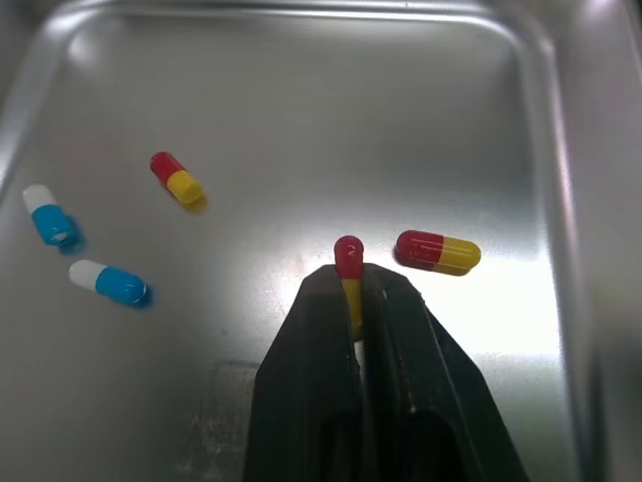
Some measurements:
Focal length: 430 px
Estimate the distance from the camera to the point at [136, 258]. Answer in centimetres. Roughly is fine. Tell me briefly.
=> Looks like 12 cm.
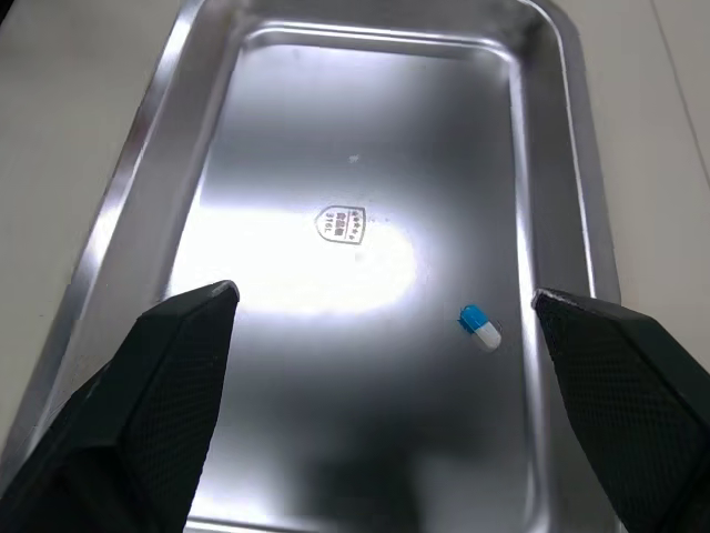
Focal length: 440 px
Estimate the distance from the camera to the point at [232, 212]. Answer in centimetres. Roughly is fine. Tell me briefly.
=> Looks like 21 cm.
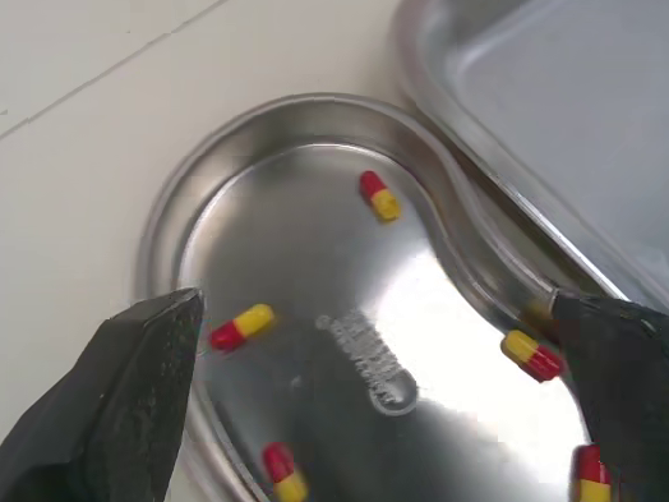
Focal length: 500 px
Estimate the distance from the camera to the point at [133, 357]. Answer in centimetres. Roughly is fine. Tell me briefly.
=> Looks like 7 cm.
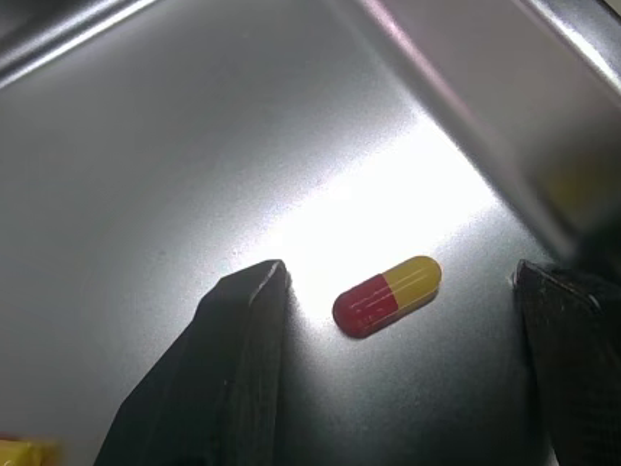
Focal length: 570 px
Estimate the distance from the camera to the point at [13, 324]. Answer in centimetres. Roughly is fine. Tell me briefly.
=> Looks like 11 cm.
